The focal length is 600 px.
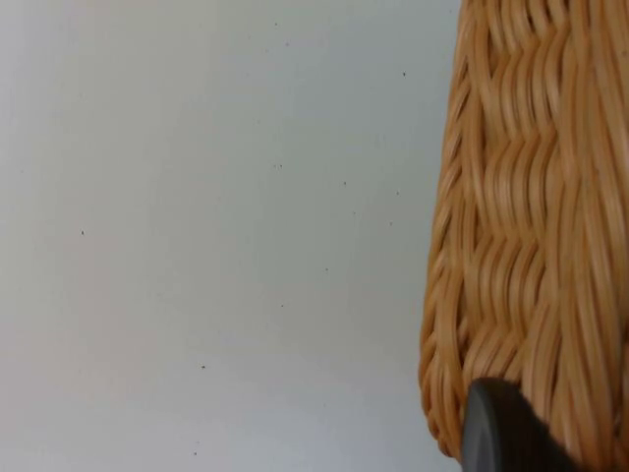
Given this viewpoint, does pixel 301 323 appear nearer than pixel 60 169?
No

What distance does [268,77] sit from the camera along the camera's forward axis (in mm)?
270

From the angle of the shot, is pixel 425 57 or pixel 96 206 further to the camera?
pixel 425 57

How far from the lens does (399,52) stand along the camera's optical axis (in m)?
0.301

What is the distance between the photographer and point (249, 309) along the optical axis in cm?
25.7

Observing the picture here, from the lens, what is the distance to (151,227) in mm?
243

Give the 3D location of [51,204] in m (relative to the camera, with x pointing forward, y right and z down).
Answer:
(0.227, -0.100, -0.016)

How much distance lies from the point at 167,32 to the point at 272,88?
0.049m

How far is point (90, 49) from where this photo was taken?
0.238m

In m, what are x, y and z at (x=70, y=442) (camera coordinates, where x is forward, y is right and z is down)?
(0.224, -0.091, 0.072)

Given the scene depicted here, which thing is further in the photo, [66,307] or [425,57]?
[425,57]

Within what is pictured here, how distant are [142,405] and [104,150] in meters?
0.100

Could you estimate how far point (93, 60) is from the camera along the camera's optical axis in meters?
0.239

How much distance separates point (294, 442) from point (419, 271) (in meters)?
0.100

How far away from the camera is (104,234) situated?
0.235 m

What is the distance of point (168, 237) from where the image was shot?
24.5 cm

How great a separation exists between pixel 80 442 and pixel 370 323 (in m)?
0.131
